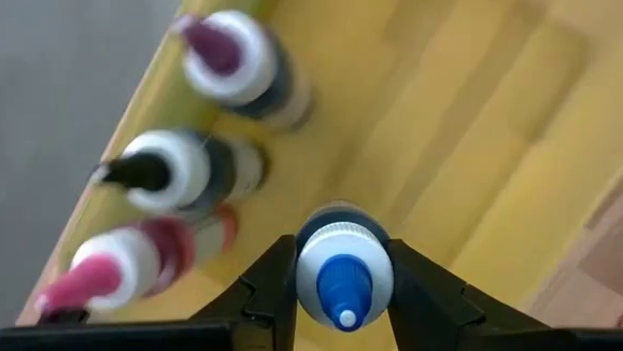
(1) When the blue cap near (343, 280) is moved over to the pink-capped bottle near (130, 262), does it end up farther from the camera or closer to it?
Solution: farther
(2) To place the blue cap near (343, 280) at the pink-capped bottle near (130, 262), which direction across the image would it travel, left or right?
Solution: left
(3) Hey, can you tell me if the blue cap near (343, 280) is wider than 1 inch?
Solution: no
